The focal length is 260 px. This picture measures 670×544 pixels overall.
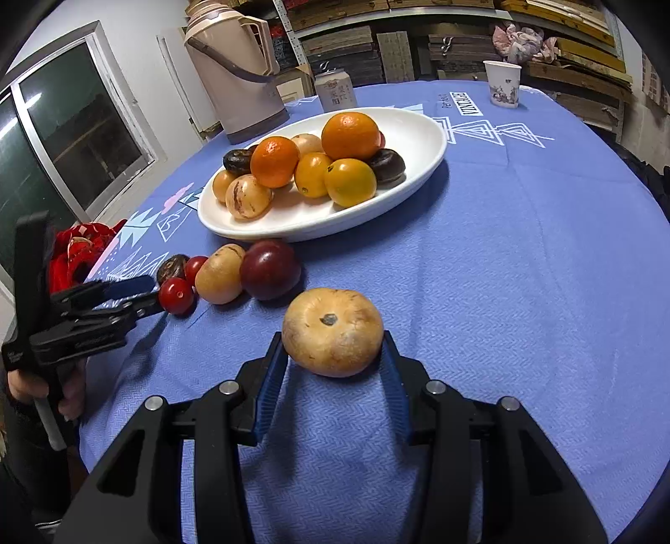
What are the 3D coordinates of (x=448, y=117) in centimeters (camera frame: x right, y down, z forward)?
(17.4, -23.4, 30.0)

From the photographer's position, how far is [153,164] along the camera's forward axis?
3.703 feet

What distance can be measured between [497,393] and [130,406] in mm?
245

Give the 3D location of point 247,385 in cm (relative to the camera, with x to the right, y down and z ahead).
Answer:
(-2.9, 3.8, 8.1)

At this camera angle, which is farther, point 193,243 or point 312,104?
point 312,104

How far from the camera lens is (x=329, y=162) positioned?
194 millimetres

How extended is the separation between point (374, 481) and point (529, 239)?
0.560 feet

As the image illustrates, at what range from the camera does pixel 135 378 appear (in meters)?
0.15

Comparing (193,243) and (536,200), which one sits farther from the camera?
(193,243)

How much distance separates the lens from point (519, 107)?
0.958ft

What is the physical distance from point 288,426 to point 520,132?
398 mm

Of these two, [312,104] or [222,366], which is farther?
[312,104]

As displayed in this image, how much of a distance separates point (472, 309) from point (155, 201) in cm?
55.9

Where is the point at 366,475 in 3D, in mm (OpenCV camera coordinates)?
(15, 87, 86)

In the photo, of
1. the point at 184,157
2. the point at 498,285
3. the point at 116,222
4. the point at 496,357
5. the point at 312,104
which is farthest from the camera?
the point at 184,157

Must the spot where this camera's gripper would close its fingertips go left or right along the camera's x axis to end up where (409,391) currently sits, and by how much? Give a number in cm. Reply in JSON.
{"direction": "right", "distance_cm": 2.5}

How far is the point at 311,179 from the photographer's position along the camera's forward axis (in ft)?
0.64

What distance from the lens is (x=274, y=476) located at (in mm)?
94

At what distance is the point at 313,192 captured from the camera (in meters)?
0.20

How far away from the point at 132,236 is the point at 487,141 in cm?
56.8

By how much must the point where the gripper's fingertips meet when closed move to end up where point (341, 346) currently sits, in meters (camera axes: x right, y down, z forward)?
(0.003, -0.008, -0.029)

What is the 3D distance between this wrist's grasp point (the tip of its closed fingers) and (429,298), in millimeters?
59

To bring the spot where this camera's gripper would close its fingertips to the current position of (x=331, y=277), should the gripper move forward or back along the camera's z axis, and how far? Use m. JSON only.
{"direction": "forward", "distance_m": 0.038}

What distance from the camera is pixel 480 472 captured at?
0.07 metres

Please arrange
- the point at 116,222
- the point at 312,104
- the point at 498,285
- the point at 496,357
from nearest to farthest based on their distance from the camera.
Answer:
the point at 496,357
the point at 498,285
the point at 312,104
the point at 116,222

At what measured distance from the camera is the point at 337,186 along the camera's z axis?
176 millimetres

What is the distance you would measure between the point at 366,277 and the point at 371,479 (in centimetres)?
11.5
